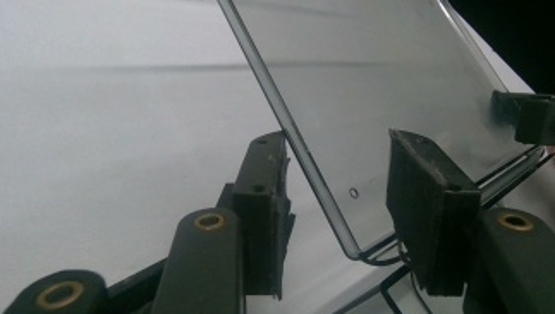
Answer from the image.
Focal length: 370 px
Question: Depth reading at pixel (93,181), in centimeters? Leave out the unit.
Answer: 12

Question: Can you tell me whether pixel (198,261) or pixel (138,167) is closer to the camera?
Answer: pixel (198,261)

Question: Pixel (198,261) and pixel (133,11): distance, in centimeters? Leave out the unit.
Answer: 15

